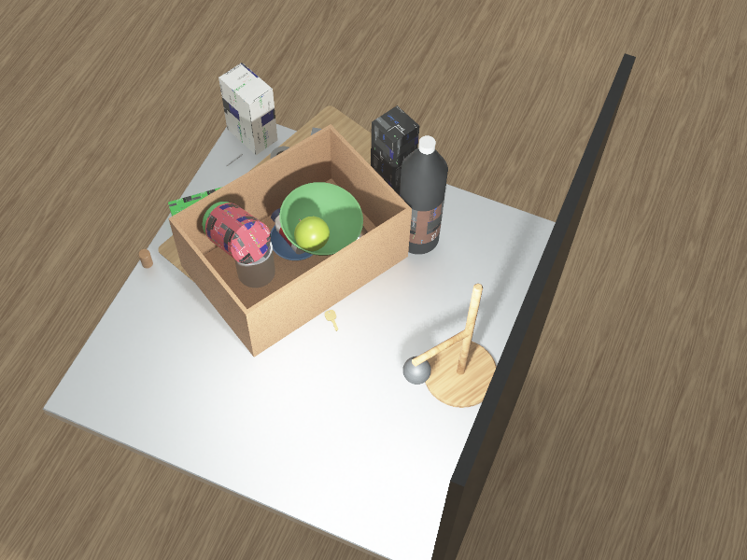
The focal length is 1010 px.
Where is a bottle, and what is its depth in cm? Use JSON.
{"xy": [424, 194], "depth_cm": 189.6}
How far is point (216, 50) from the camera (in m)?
3.313
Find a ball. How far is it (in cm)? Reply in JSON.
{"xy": [416, 371], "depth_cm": 172.3}
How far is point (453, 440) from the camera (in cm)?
186.9
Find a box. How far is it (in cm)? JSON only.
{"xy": [248, 108], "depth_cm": 206.9}
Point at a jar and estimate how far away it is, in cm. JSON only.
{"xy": [236, 231], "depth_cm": 185.2}
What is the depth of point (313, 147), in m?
2.034
